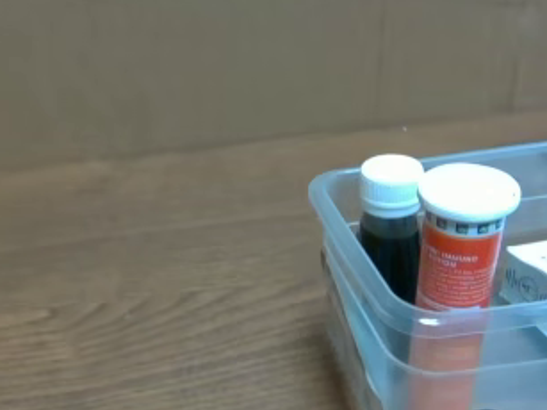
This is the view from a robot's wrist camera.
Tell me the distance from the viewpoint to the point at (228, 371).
Roughly 0.332 m.
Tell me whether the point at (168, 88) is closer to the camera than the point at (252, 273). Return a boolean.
False
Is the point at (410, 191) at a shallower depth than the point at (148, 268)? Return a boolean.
True
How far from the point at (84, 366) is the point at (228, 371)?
I'd say 0.088 m.
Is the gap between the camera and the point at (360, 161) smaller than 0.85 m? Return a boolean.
True
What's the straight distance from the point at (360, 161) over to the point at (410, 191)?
~0.295 m
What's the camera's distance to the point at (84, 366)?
I'd estimate 0.335 m.
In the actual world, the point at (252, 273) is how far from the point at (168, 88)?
It comes to 0.258 m.
